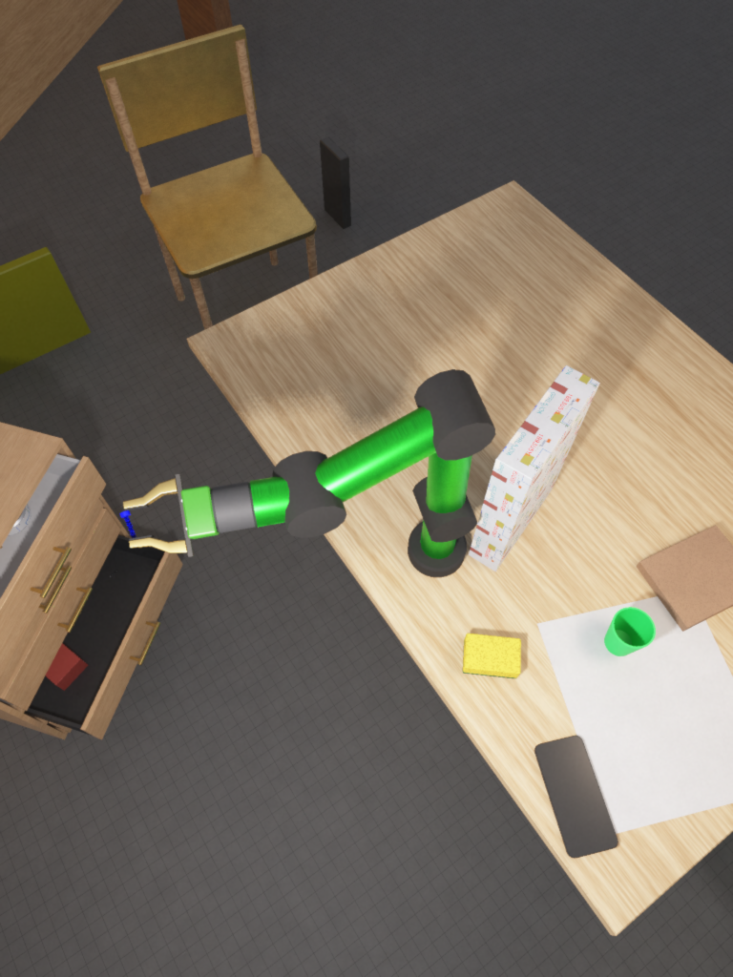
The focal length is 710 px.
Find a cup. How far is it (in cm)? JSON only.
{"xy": [629, 632], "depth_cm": 114.4}
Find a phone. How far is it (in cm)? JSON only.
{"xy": [575, 797], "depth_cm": 102.8}
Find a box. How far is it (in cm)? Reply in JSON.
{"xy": [531, 466], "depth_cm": 94.6}
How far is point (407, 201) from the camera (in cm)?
287.8
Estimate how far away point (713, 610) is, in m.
1.151
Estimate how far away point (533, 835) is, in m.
1.741
